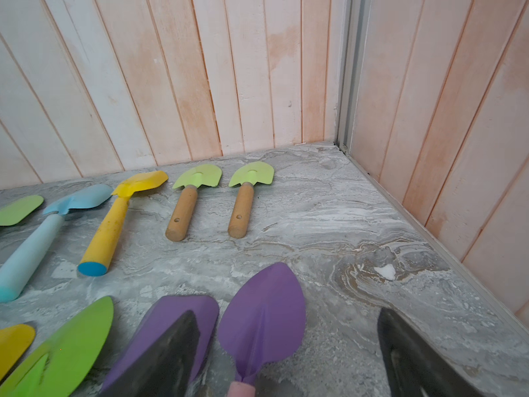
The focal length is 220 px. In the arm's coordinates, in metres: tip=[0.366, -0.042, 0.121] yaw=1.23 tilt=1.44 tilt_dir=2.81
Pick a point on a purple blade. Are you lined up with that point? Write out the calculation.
Purple blade: pixel (262, 324)
Going straight down, the gripper lands: below the picture
Error right in the picture ≈ -0.027 m
Error up in the picture ≈ 0.040 m
Picture right, in the arm's axes = (cos(yaw), sin(yaw)) = (cos(1.23), sin(1.23)) = (0.334, 0.942)
Picture up, in the arm's axes = (-sin(yaw), cos(yaw)) = (-0.942, 0.334)
Move = error right · picture right + error up · picture up = -0.027 · (0.334, 0.942) + 0.040 · (-0.942, 0.334) = (-0.047, -0.012) m
New position = tip + move = (0.366, -0.042) + (-0.047, -0.012) = (0.319, -0.054) m
Length of the move = √((-0.047)² + (-0.012)²) = 0.049 m
Lined up (within 0.02 m)? 0.049 ≥ 0.02, so no
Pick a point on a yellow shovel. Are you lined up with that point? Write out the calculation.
Yellow shovel: pixel (97, 257)
Going straight down, the gripper lands: below the picture
Error right in the picture ≈ -0.213 m
Error up in the picture ≈ 0.111 m
Picture right, in the arm's axes = (cos(yaw), sin(yaw)) = (cos(1.23), sin(1.23)) = (0.334, 0.942)
Picture up, in the arm's axes = (-sin(yaw), cos(yaw)) = (-0.942, 0.334)
Move = error right · picture right + error up · picture up = -0.213 · (0.334, 0.942) + 0.111 · (-0.942, 0.334) = (-0.176, -0.164) m
New position = tip + move = (0.366, -0.042) + (-0.176, -0.164) = (0.190, -0.206) m
Length of the move = √((-0.176)² + (-0.164)²) = 0.241 m
Lined up (within 0.02 m)? 0.241 ≥ 0.02, so no
